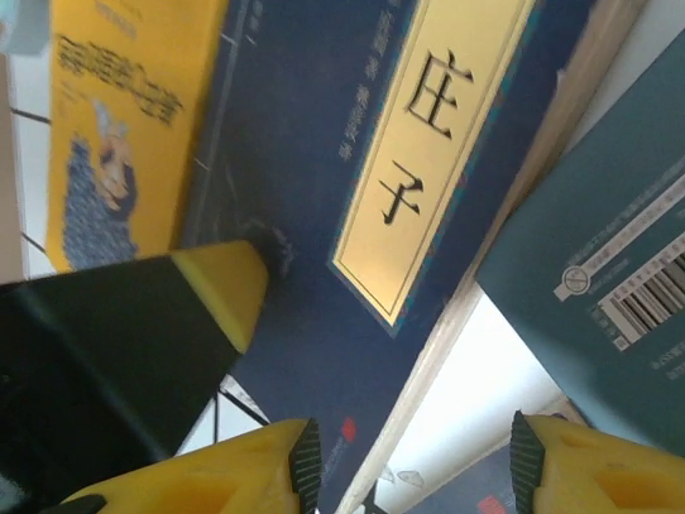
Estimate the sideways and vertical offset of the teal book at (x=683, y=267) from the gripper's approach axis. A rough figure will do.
Go 5 centimetres right and 3 centimetres up.

